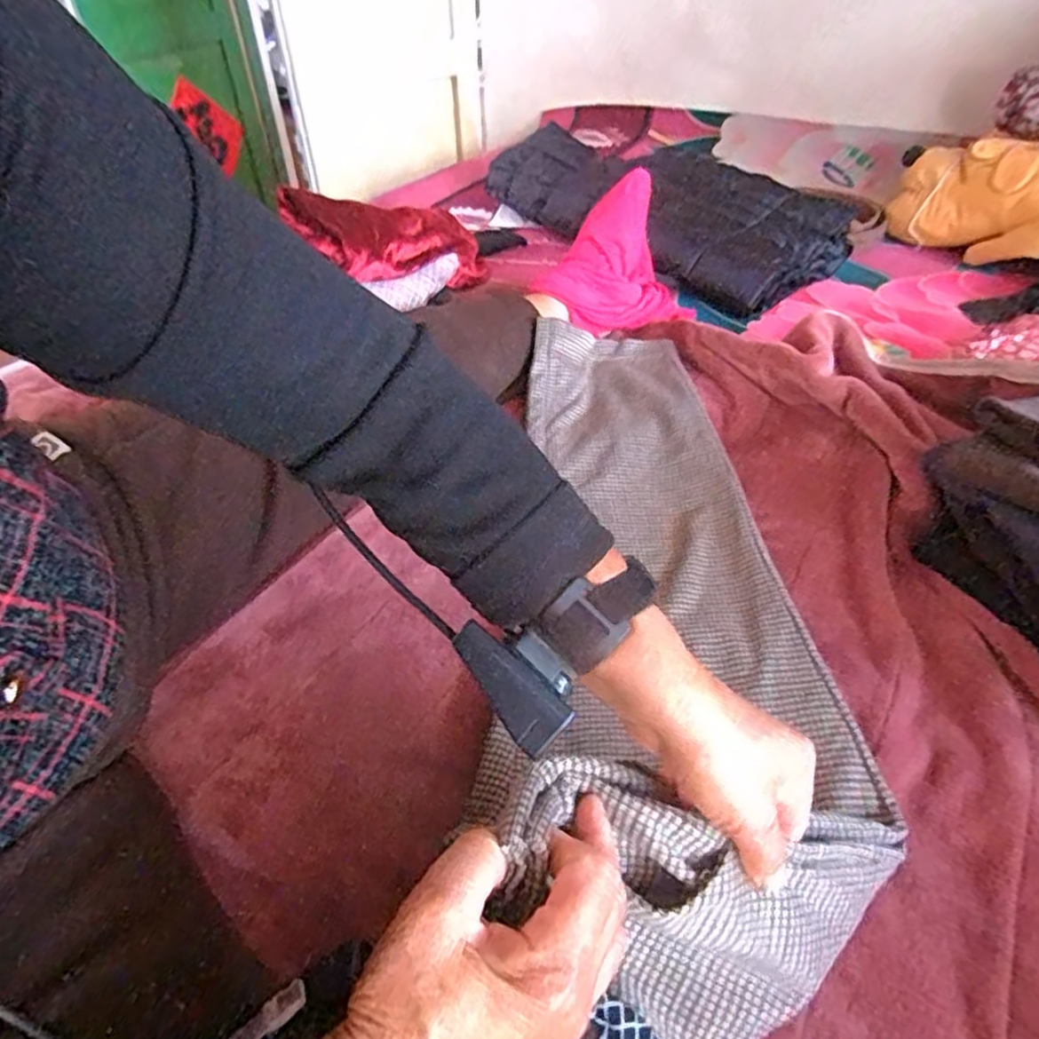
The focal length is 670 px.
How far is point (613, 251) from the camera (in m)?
0.821
